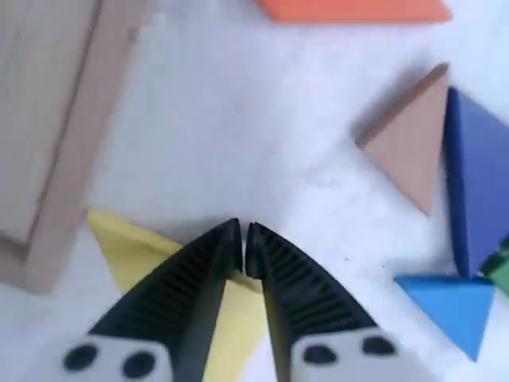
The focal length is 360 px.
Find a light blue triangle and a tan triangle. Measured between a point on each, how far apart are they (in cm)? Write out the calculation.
Light blue triangle: at (449, 298), depth ≈ 12.1 cm
Tan triangle: at (409, 139), depth ≈ 10.7 cm
Offset in the image plane ≈ 5.5 cm
Depth offset = 12.1 − 10.7 = 1.4 cm
Distance = √(offset in the image plane² + depth offset²) = √(5.5² + 1.4²) = 5.7 cm
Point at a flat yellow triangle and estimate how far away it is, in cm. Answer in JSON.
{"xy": [131, 249], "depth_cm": 11.8}
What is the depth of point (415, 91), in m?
0.107
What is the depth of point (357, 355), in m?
0.074
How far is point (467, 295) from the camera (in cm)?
12.2
